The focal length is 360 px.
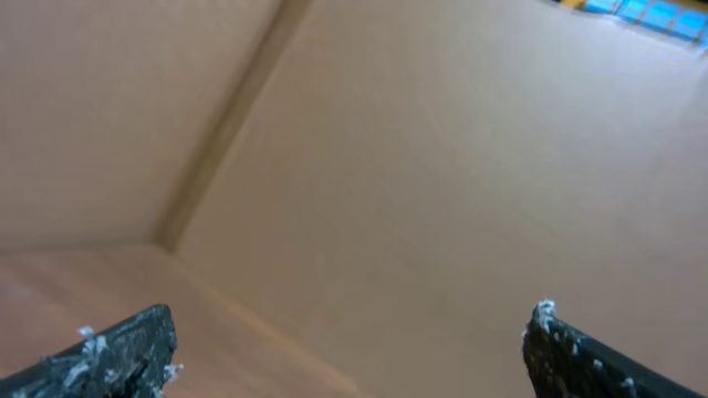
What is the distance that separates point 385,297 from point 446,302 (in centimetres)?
10.5

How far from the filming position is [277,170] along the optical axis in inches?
27.93

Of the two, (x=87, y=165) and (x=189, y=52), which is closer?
(x=87, y=165)

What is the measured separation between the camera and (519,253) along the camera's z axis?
0.598 m

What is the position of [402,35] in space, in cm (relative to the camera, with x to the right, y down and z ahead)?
(8.8, -30.7, 67.3)

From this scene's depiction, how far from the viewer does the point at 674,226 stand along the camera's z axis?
0.551 m

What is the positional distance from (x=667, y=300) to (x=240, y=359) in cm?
65.5

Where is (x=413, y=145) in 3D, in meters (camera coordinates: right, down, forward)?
(0.105, -0.098, 0.653)

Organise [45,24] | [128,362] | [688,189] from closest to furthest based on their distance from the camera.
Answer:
1. [128,362]
2. [45,24]
3. [688,189]

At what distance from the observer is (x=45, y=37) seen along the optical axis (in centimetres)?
43.5

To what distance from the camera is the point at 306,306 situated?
0.671 m

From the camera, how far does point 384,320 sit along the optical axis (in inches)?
25.13

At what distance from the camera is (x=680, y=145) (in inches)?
21.91

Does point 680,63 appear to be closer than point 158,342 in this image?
No

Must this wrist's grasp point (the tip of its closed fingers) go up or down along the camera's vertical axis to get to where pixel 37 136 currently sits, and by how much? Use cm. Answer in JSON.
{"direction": "up", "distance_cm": 11.8}

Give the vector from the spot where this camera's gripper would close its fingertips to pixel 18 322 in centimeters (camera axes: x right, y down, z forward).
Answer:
(-37.4, 10.3, 30.2)

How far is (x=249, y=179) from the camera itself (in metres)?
0.722

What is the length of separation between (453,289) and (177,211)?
0.573m

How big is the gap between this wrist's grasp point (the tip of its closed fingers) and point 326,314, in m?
0.596

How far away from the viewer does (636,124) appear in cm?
57.2

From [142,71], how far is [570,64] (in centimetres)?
70.2

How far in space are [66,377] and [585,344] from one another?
9.8 cm

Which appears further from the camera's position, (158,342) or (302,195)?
(302,195)

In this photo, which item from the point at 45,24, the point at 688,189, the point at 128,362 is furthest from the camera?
the point at 688,189

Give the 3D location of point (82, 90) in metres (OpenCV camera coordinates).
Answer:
(-0.383, -0.154, 0.500)

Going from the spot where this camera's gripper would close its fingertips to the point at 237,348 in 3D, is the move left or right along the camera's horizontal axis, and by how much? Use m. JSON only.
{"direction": "left", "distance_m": 0.181}

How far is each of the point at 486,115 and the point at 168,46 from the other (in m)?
0.548
